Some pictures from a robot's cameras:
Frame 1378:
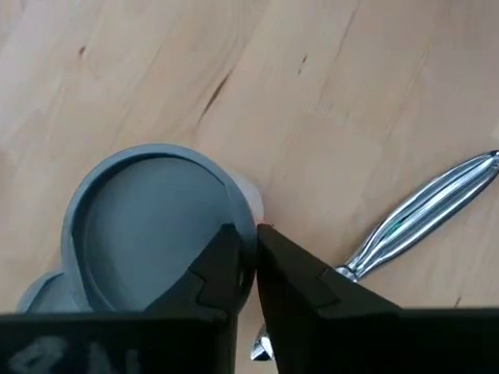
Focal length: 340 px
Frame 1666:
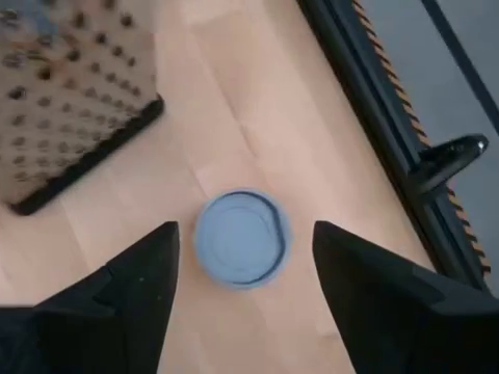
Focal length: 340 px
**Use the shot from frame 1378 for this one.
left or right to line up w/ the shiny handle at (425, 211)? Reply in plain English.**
Relative to the gripper, the shiny handle at (425, 211) is on the right.

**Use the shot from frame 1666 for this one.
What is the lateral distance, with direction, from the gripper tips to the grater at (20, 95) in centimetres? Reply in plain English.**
Measured left/right from the fingertips, the grater at (20, 95) sits 8.9 cm to the left.

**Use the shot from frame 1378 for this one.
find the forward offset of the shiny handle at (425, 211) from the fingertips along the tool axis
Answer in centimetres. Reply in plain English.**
The axial distance from the jaws to the shiny handle at (425, 211) is 6.1 cm.

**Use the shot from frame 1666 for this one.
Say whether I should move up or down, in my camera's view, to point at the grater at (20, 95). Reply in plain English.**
To line up on the grater at (20, 95), the camera view shows the gripper should go up.

